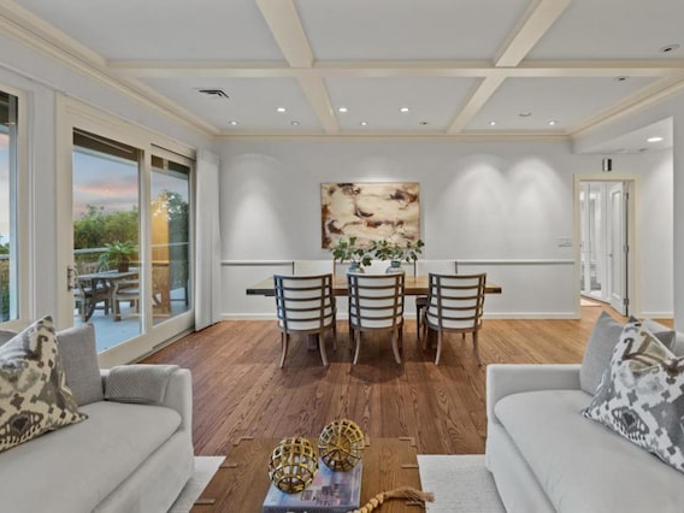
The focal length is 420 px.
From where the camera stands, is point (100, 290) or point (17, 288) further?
point (100, 290)

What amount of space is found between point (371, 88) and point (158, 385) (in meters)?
3.35

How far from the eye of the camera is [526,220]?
20.6 feet

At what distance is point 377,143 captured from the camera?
6.28 metres

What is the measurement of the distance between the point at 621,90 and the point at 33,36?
521 cm

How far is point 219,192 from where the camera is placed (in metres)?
6.28

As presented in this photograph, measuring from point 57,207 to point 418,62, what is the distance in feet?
10.3

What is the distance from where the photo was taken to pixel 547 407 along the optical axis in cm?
192

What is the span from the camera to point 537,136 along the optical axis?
6196 millimetres

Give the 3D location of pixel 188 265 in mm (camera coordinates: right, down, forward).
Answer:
(-2088, 123, 5760)

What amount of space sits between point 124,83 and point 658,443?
15.0 feet

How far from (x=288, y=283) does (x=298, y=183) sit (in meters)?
2.59

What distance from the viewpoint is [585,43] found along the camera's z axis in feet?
10.8

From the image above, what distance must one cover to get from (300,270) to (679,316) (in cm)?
415

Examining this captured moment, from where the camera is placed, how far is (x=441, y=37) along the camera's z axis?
318cm

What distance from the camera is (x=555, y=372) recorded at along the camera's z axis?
2222 millimetres

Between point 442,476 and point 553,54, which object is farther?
point 553,54

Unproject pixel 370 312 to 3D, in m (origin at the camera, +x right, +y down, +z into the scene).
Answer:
(0.28, 0.56, 4.24)

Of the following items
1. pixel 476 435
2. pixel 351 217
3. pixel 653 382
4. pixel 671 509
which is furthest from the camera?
pixel 351 217

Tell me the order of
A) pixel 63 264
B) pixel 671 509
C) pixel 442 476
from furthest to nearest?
pixel 63 264
pixel 442 476
pixel 671 509

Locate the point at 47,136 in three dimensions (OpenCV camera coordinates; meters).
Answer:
(-2.18, -0.89, 3.13)

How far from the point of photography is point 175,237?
537 centimetres

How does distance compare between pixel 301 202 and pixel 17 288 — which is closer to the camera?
pixel 17 288
